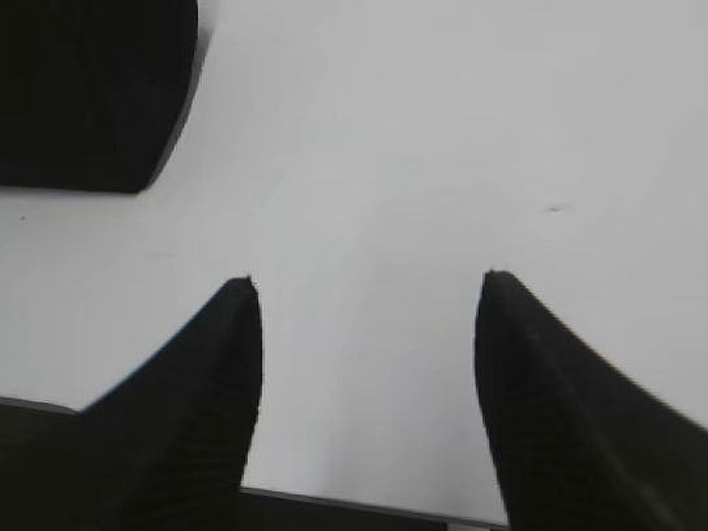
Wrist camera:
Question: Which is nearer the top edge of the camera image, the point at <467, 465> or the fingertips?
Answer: the fingertips

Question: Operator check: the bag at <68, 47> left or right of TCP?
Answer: left

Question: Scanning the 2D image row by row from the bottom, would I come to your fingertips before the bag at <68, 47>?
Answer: yes

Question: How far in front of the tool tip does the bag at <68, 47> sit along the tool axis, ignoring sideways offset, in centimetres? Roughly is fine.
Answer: 22 centimetres

